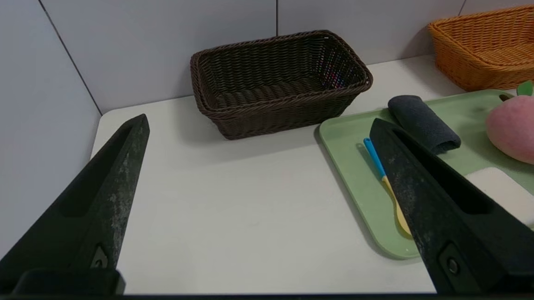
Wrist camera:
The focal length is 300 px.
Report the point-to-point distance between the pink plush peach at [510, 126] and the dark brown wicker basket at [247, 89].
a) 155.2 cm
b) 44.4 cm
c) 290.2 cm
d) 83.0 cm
b) 44.4 cm

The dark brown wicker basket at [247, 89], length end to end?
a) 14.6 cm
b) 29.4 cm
b) 29.4 cm

